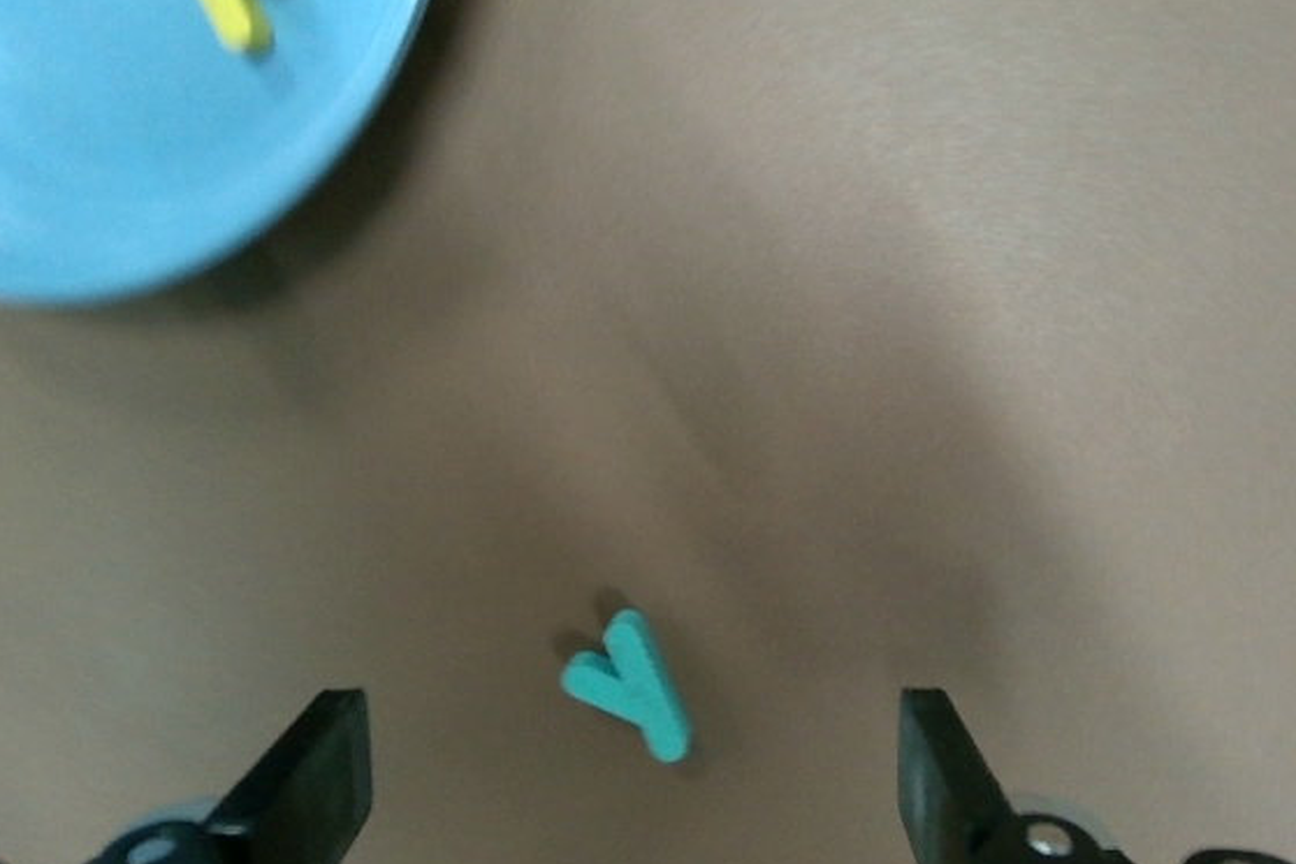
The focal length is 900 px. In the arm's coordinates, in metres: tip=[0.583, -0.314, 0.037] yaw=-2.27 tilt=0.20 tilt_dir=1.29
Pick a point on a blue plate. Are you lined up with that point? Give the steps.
Blue plate: pixel (121, 149)
Spot straight below the gripper: (683, 607)
Offset right in the image ≈ -0.127 m
Offset up in the image ≈ 0.107 m
Image right, in the arm's axes = (cos(yaw), sin(yaw)) = (cos(-2.27), sin(-2.27)) = (-0.644, -0.765)
Image up, in the arm's axes = (-sin(yaw), cos(yaw)) = (0.765, -0.644)
Move = offset right * image right + offset up * image up = -0.127 * (-0.644, -0.765) + 0.107 * (0.765, -0.644) = (0.164, 0.028) m
Goal = tip + move = (0.583, -0.314) + (0.164, 0.028) = (0.747, -0.286) m
Distance to move = sqrt(0.164^2 + 0.028^2) = 0.166 m
Lined up (within 0.02 m)? 0.166 >= 0.02, so no
